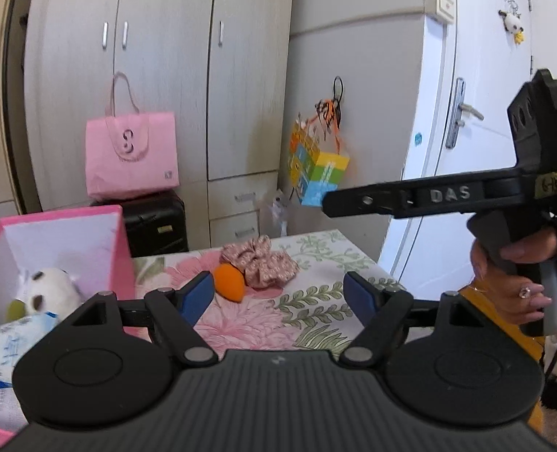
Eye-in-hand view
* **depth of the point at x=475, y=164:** 78.0 centimeters
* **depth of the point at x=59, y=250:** 28.2 centimeters
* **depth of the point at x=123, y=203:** 78.7 centimeters
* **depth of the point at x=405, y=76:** 56.8 centimeters
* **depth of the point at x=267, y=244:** 38.2 centimeters
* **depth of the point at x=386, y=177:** 70.5 centimeters
